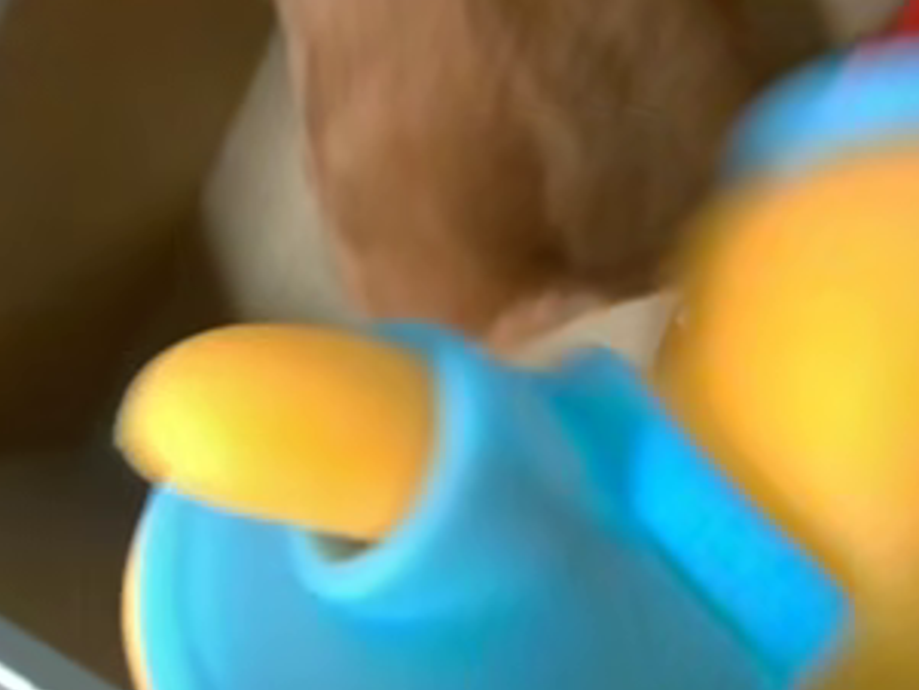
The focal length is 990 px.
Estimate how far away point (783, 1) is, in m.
0.203
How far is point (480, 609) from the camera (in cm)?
6.9
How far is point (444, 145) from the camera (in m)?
0.144
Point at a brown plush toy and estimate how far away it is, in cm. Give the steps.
Pixel: (514, 41)
Edge pixels: (306, 128), (725, 128)
Size in pixels = 725 - 306 = 419 px
Real size ≈ 6.3 cm
Depth = focal length · real size / size in pixels = 990 · 6.3 / 419 = 14.9 cm
